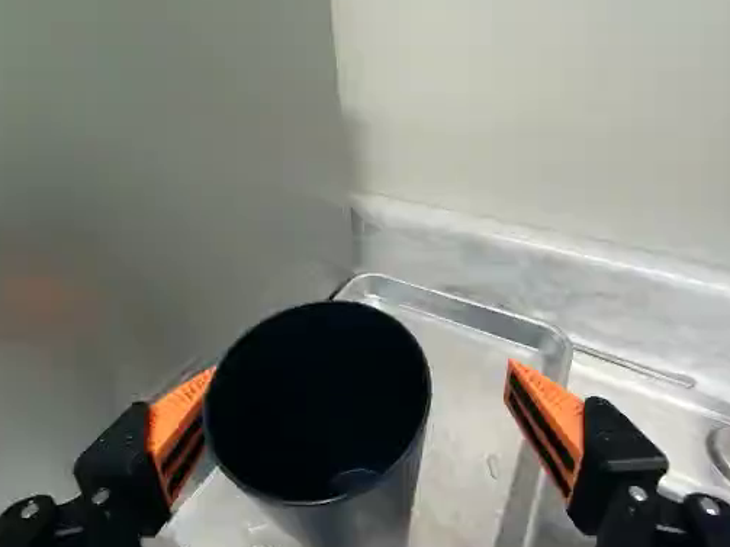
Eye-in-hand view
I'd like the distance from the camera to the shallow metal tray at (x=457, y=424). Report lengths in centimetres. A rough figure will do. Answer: around 29 cm
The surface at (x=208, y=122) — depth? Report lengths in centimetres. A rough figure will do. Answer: around 20 cm
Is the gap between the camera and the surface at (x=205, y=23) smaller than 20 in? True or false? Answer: true
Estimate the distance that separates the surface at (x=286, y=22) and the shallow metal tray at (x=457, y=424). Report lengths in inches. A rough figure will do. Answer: around 13 in
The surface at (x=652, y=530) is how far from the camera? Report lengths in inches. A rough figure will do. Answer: around 4 in
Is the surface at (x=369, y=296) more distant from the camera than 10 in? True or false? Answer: true
